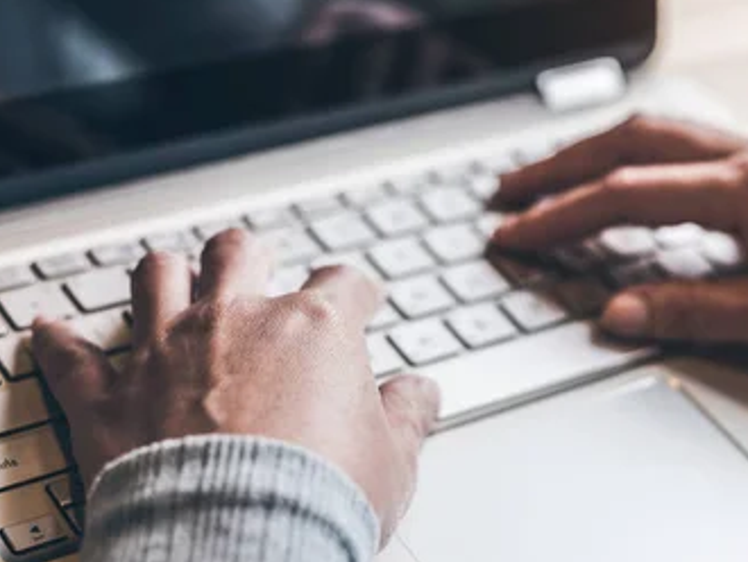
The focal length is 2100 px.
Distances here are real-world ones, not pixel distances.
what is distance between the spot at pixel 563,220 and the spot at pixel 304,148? 111 millimetres.
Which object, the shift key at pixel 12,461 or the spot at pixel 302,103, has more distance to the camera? The spot at pixel 302,103.
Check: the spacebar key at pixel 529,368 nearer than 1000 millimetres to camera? Yes.
